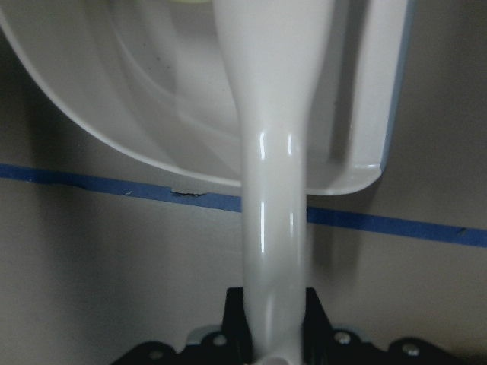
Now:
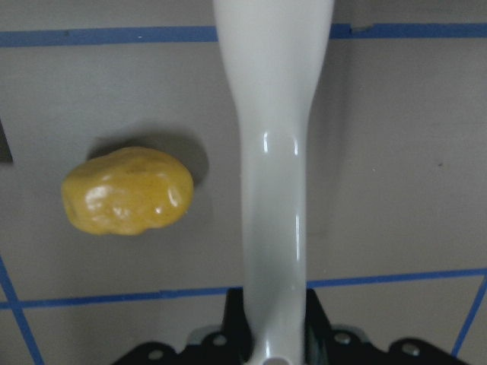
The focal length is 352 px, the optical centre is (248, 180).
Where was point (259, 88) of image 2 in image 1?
moved
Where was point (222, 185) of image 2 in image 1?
out of view
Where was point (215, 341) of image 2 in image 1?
on the gripper
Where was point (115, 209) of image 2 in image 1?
out of view
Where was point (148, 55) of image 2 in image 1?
out of view
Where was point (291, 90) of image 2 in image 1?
moved
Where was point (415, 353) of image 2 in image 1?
on the gripper
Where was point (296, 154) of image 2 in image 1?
moved
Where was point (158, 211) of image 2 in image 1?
out of view
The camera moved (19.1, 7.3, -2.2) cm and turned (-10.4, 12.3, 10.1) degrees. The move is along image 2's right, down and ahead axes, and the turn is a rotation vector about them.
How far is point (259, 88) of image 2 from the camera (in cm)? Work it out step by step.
Match in image 1: it moved, so can't triangulate
Depth by eye ≈ 11.5 cm
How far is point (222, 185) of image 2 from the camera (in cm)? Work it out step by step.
Match in image 1: out of view, so can't triangulate
Depth by eye ≈ 29.4 cm
